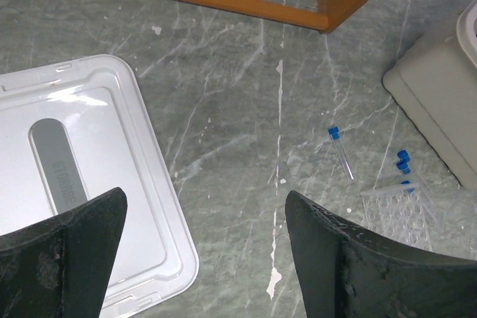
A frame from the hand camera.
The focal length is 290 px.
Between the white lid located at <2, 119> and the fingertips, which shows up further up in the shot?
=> The white lid located at <2, 119>.
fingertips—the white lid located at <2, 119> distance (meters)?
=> 0.271 metres.
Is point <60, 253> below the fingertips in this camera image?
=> Yes.
